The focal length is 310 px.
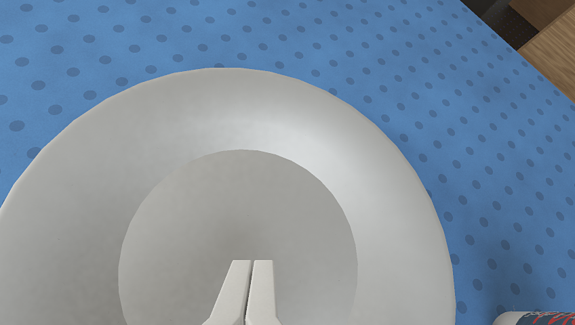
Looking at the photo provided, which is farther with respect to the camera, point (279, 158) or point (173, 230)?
point (279, 158)

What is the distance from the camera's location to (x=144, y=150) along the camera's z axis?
163mm

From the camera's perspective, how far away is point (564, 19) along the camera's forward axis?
798mm

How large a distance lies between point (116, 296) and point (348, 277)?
0.11 meters

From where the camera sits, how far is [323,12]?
25.4cm

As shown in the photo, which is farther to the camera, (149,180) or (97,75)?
(97,75)

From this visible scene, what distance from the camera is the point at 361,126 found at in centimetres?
19.0

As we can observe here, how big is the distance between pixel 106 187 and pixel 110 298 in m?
0.05

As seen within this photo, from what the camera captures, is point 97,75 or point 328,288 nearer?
point 328,288

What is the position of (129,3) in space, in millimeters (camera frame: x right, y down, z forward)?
(-107, -108, 212)

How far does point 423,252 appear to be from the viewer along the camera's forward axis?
16.8 cm

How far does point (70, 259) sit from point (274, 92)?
131 millimetres

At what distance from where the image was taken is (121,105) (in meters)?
0.16

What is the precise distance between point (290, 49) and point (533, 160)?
0.20 metres

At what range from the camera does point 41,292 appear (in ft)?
0.41

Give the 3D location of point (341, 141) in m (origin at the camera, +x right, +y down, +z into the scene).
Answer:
(0.033, -0.013, 0.189)

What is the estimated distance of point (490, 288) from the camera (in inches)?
7.40
